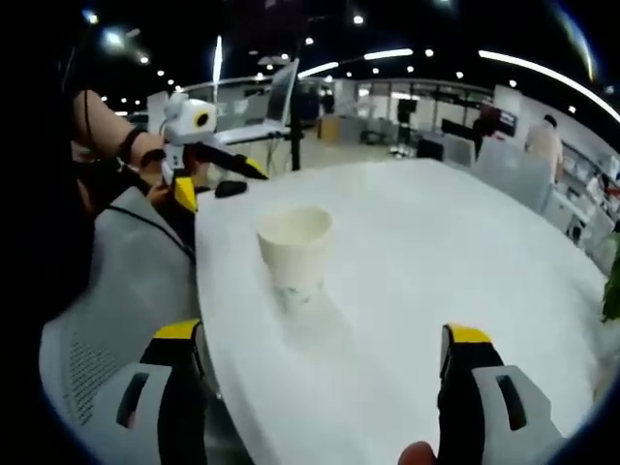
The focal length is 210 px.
**Where in the image do you see the cup, and how far from the camera (in cm)?**
(295, 251), 16.6 centimetres

